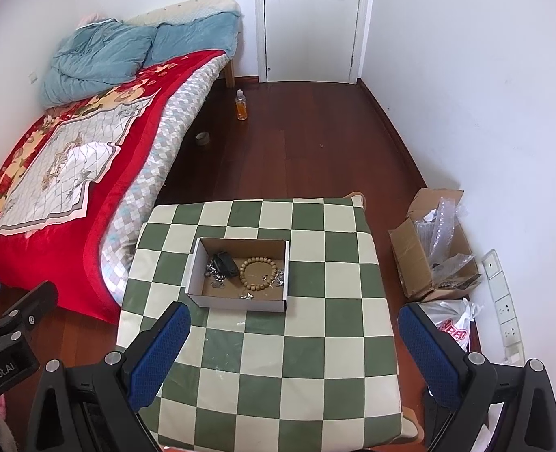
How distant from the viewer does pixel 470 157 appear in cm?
74.1

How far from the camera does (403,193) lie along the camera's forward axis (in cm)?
120.0

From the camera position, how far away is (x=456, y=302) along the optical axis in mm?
647

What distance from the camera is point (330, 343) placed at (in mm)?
406

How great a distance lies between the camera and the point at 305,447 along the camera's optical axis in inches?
11.57

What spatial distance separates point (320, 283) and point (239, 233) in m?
0.21

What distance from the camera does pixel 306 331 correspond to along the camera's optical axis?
16.59 inches

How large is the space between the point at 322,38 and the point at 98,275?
7.285 feet

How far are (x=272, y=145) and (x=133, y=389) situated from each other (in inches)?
57.77

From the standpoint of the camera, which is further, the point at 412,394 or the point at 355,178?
the point at 355,178

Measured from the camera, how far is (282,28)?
62.88 inches

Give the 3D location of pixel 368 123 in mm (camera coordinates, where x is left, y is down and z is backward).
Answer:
(-632, -737, -1597)

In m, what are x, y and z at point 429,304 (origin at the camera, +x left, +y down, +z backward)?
(-0.521, 0.272, -0.723)

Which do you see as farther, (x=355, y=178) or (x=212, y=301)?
(x=355, y=178)

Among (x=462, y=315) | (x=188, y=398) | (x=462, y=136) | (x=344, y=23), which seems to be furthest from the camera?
(x=344, y=23)

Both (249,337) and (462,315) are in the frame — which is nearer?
(249,337)

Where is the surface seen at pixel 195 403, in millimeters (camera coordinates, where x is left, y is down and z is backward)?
(153, 309, -344)

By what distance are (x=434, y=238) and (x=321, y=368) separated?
0.75 m

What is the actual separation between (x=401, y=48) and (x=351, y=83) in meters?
0.94

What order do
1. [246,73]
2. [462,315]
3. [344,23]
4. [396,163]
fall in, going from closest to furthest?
[462,315] < [396,163] < [344,23] < [246,73]

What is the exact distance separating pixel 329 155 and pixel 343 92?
0.96 meters

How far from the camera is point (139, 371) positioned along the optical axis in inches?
2.51

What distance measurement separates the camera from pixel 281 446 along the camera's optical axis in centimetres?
29.6
